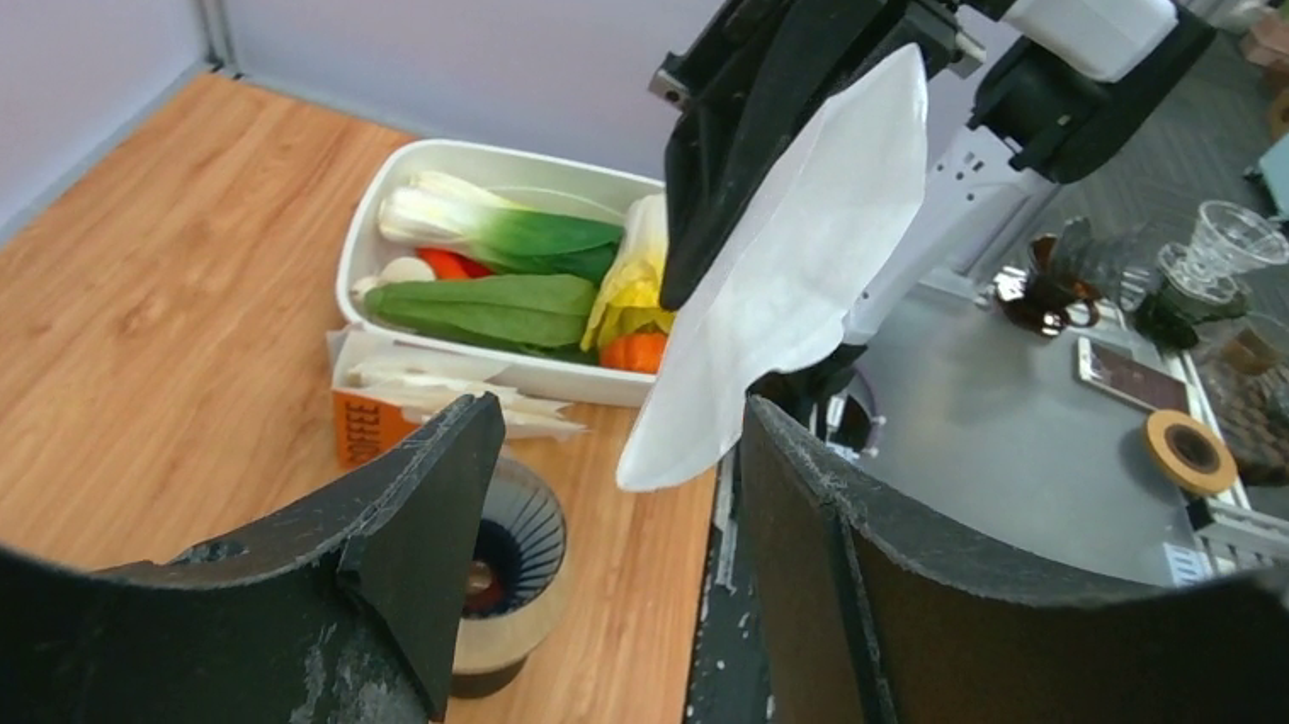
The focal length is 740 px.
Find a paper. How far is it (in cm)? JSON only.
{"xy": [832, 209], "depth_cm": 18.3}
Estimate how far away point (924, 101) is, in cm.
18.6
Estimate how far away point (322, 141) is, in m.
0.865
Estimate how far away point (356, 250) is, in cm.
67.5
